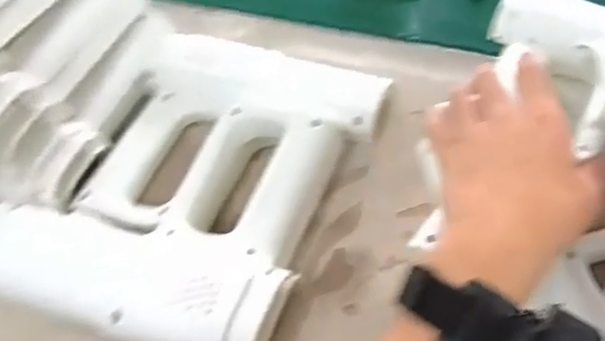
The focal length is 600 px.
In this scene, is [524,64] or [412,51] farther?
[412,51]

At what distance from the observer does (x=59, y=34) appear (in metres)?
0.458

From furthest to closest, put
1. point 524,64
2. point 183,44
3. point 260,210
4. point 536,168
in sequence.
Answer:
1. point 183,44
2. point 260,210
3. point 524,64
4. point 536,168

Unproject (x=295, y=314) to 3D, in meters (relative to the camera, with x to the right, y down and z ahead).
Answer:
(-0.003, 0.100, 0.437)

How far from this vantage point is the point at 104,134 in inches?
20.26

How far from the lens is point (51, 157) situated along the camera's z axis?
1.539 ft

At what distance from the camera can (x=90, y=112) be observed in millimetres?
500

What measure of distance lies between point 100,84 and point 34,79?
0.193ft

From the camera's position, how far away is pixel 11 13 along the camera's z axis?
0.421 metres

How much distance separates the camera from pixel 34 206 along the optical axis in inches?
18.13

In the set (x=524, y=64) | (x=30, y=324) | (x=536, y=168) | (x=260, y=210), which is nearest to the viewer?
(x=536, y=168)

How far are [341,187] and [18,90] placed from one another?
22.6 centimetres

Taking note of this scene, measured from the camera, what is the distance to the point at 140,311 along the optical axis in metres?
0.401

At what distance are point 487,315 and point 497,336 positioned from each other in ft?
0.043

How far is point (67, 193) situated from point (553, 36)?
37.4 centimetres

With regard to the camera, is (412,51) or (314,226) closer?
(314,226)

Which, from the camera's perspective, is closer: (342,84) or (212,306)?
(212,306)

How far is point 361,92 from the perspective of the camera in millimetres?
486

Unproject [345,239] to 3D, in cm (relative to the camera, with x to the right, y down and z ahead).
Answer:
(3.4, 5.1, 45.6)

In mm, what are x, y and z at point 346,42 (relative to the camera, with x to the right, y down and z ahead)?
(43, -122, 571)

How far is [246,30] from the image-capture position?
0.577 metres

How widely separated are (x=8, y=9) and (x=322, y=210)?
0.247 m

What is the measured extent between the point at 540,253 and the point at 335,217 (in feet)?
0.682
